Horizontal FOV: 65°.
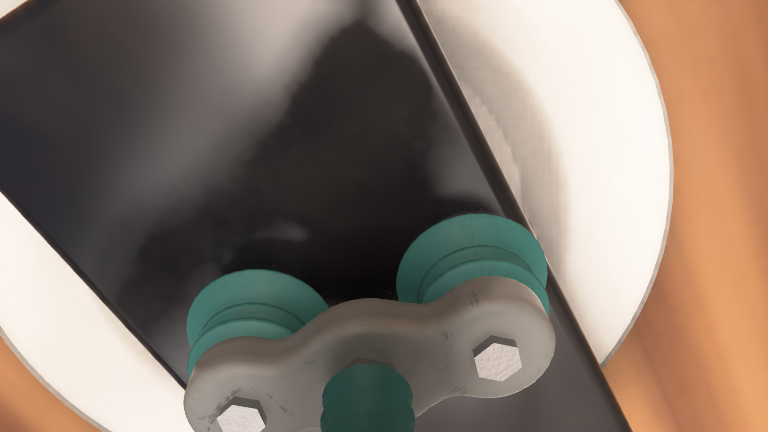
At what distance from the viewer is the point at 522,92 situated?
13.9 cm

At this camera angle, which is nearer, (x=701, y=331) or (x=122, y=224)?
(x=122, y=224)

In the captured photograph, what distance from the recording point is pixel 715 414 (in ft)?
0.660

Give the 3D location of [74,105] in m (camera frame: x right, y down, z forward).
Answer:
(-0.057, -0.020, 0.110)

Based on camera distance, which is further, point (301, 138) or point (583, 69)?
point (583, 69)

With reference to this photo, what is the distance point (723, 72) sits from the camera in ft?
0.491

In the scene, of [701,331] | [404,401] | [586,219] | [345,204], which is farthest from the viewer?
[701,331]

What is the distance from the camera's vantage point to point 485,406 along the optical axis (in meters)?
0.146

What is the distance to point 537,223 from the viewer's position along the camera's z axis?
0.519 ft

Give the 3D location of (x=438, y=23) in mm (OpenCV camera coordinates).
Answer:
(12, -42, 132)

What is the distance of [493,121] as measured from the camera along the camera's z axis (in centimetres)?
14.7

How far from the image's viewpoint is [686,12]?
0.143m

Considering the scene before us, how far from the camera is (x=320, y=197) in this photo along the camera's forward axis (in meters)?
0.120

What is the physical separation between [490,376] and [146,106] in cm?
8.0

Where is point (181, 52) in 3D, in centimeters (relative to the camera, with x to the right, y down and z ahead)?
(-3.6, -2.9, 10.7)

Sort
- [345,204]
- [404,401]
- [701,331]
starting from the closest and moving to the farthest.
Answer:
1. [404,401]
2. [345,204]
3. [701,331]

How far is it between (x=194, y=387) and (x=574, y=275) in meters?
0.101

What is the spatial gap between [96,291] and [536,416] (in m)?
0.106

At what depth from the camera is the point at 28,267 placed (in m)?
0.154

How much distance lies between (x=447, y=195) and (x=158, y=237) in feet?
0.196

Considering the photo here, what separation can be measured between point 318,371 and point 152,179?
0.049 meters

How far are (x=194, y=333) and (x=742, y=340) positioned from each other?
0.164 m

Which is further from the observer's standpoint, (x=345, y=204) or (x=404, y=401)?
(x=345, y=204)
